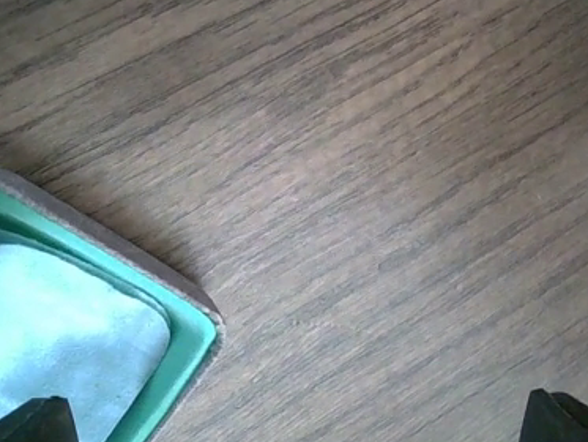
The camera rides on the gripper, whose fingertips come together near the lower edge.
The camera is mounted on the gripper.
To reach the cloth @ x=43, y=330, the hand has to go left.
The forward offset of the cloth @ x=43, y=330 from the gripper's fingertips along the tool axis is 1.6 in.
